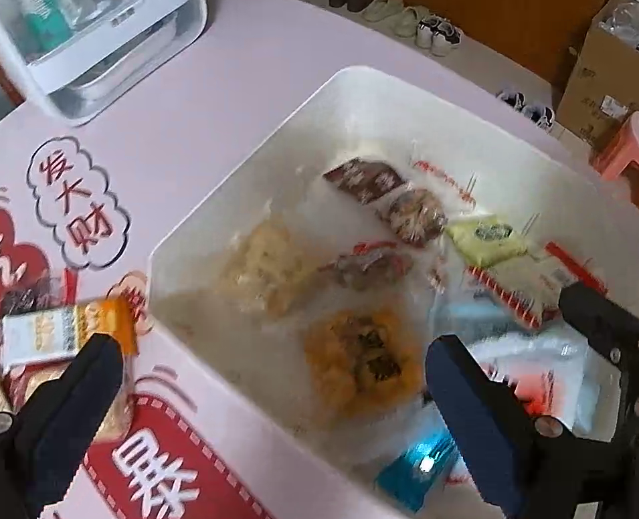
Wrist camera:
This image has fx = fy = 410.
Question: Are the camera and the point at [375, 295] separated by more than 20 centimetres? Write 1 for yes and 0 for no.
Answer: 1

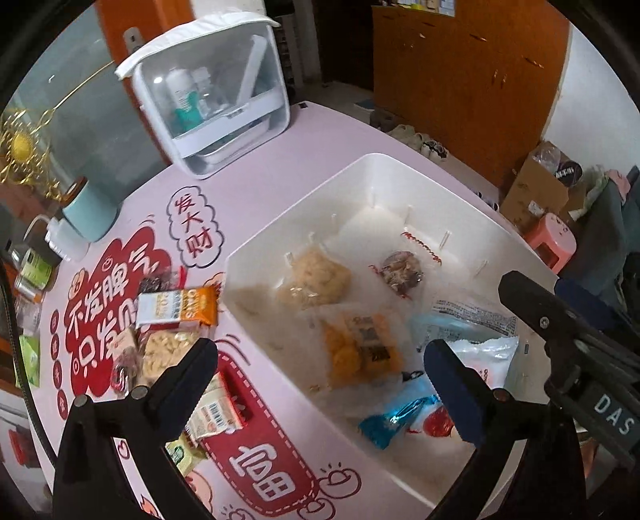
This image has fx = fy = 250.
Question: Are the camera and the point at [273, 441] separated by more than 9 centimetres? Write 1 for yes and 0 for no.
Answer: 1

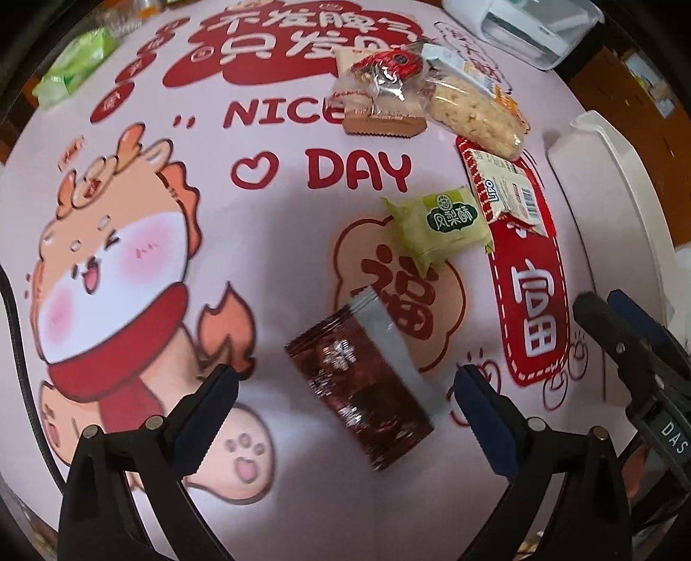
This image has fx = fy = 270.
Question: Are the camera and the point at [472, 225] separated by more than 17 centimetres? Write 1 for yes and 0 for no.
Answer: 0

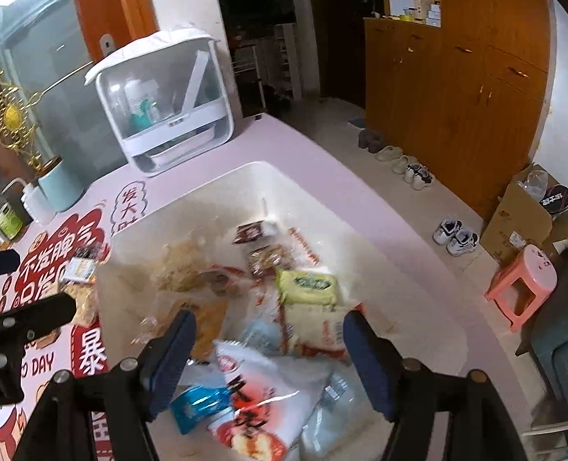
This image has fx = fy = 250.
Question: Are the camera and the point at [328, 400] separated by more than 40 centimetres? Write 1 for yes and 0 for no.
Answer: 0

